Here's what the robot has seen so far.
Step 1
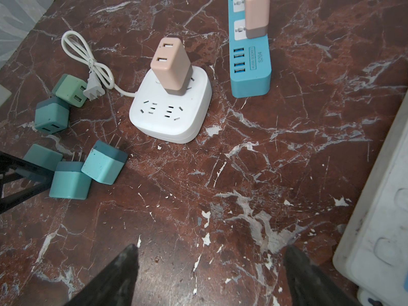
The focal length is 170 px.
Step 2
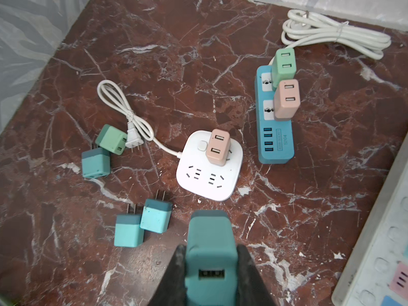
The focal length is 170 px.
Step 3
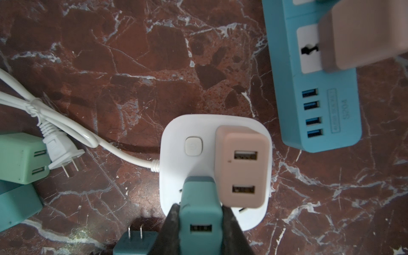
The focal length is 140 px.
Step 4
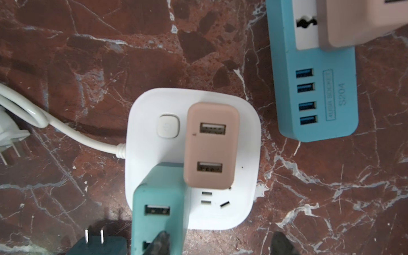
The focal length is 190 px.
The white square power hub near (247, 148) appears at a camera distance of 5.6 inches.
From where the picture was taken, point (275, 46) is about 5.8 inches away.
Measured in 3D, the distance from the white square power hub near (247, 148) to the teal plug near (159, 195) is 2.8 inches.
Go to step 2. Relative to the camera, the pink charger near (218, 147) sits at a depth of 9.3 inches.
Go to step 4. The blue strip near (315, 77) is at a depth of 5.2 inches.
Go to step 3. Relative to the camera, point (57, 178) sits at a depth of 6.5 inches.
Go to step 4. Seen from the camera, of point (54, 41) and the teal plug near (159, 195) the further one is point (54, 41).
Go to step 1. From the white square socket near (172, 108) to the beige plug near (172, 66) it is 1.9 inches.
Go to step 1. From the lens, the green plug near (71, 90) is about 11.3 inches away.
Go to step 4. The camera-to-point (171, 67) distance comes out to 6.5 inches.
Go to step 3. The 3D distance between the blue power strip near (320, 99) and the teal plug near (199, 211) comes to 4.9 inches.
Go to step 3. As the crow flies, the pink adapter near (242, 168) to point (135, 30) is 6.3 inches.
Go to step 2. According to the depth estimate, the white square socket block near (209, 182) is 10.7 inches from the camera.
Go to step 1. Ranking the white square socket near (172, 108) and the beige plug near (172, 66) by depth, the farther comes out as the white square socket.
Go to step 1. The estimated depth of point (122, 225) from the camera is 8.7 inches.
